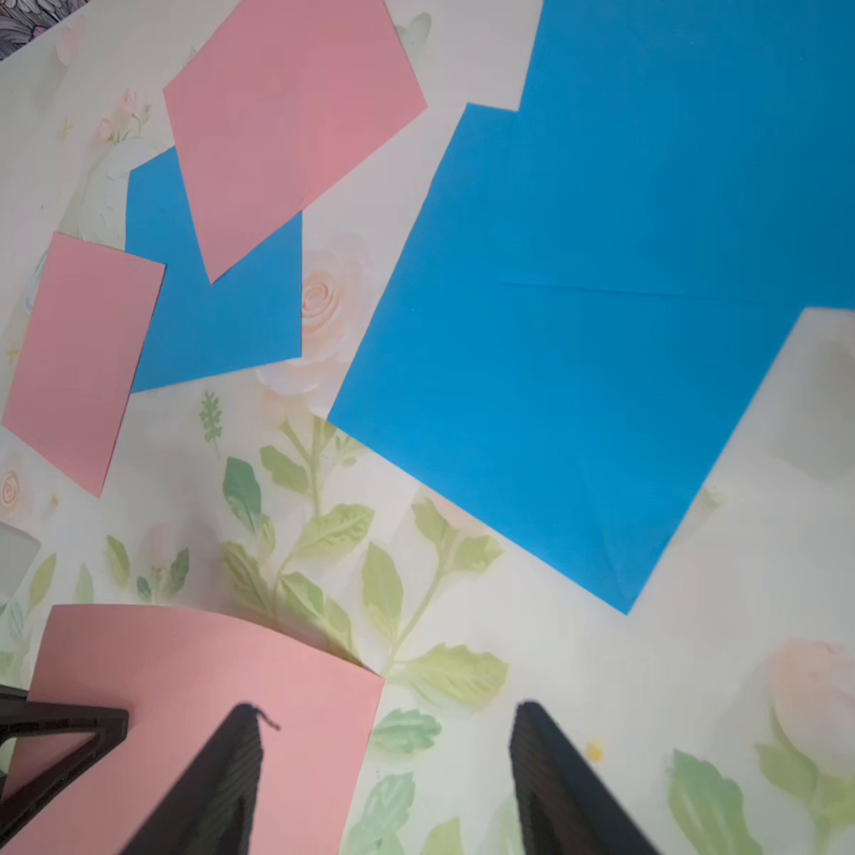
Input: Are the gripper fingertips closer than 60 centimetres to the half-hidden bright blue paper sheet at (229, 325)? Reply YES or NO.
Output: YES
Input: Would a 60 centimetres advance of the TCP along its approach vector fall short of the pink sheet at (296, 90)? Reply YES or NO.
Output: NO
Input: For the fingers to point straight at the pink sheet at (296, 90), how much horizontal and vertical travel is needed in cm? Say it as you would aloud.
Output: seven centimetres to the left, fifteen centimetres up
